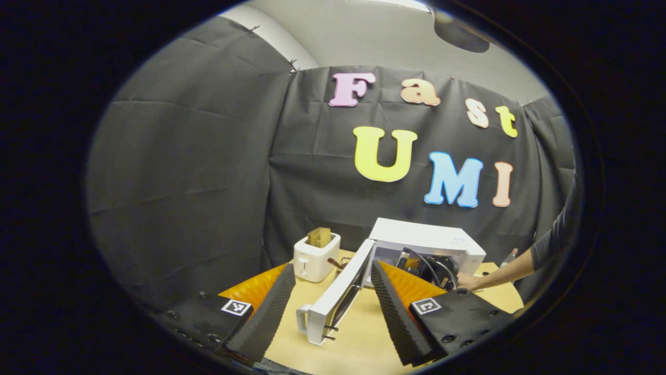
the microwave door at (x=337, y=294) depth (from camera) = 24.7 centimeters
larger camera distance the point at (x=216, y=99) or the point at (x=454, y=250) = the point at (x=216, y=99)
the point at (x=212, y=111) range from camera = 52.6 centimeters
